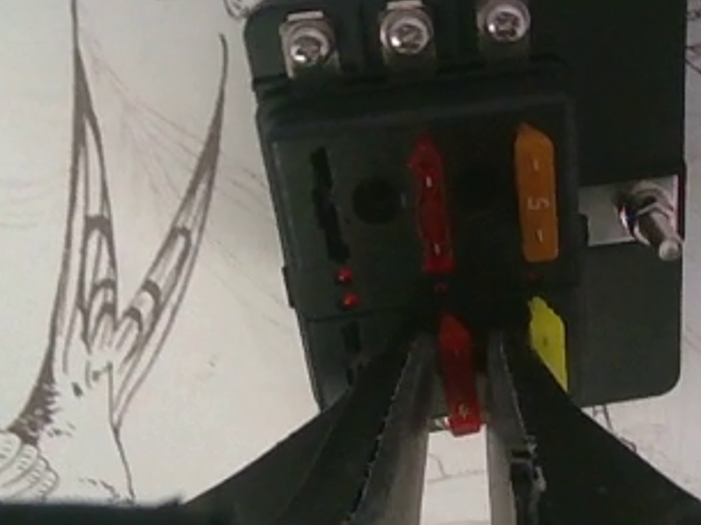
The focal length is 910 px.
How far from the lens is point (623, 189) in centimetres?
15.0

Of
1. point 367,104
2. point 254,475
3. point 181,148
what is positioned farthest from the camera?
point 181,148

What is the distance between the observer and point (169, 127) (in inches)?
6.07

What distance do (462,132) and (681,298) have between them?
66 millimetres

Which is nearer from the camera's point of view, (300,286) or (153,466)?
(300,286)

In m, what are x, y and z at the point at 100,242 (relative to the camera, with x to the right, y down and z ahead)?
(-0.043, -0.003, 0.164)

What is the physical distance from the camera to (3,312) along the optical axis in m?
0.170

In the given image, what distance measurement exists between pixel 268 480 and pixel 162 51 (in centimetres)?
8.5

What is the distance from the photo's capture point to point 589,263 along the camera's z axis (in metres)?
0.155

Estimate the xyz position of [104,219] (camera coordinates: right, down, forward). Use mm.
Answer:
(-41, -7, 162)

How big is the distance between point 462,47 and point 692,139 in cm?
4.8

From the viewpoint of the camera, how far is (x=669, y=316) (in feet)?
0.535

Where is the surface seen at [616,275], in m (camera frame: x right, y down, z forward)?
(0.047, 0.002, 0.157)

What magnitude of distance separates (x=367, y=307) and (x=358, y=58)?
0.127 feet

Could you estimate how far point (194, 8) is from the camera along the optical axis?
14.5cm

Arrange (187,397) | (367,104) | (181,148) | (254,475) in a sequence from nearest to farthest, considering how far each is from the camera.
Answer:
(254,475)
(367,104)
(181,148)
(187,397)

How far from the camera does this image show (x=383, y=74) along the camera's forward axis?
0.138 meters

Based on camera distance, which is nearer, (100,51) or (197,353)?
(100,51)

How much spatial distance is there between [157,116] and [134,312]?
3.8cm

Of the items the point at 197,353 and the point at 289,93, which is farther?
the point at 197,353

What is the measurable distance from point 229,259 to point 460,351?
4.8cm

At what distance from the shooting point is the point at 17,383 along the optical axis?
6.98 inches

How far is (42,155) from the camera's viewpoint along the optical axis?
15.6 cm
